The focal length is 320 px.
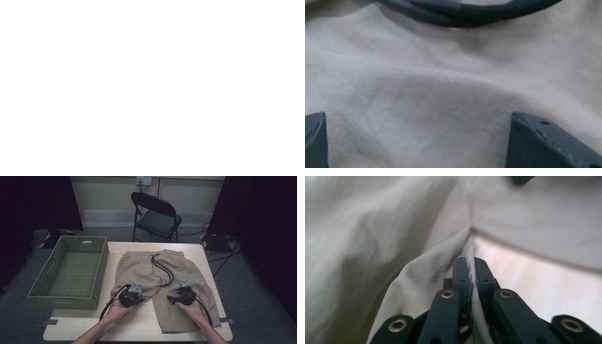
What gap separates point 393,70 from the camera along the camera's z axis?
0.116m

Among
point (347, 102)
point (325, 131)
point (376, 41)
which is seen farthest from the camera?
point (376, 41)

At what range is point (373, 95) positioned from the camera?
112mm

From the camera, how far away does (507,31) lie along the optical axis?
0.137 metres

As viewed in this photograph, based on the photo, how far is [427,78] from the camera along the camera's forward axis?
11.3 centimetres

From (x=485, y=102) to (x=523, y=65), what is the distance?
26 mm

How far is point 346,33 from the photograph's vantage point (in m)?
0.131

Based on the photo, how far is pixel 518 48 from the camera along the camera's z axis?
0.133 meters

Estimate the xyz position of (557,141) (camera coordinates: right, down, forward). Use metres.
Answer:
(0.026, 0.015, 0.085)

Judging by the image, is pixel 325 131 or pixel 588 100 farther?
pixel 588 100

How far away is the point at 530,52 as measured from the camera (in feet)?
0.433

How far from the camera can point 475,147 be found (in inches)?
4.23

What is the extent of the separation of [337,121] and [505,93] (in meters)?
0.058

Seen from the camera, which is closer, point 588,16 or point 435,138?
point 435,138

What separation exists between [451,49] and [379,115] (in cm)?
4.0

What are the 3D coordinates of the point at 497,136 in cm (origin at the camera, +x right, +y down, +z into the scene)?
(1.4, 1.8, 10.9)

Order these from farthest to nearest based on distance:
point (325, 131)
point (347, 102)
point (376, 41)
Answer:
point (376, 41)
point (347, 102)
point (325, 131)

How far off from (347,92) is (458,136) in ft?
0.139

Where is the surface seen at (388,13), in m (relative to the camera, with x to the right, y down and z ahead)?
(-0.028, -0.030, 0.137)

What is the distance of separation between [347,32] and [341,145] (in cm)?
5.4

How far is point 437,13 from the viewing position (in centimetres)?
13.2

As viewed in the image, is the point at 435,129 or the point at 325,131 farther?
the point at 435,129
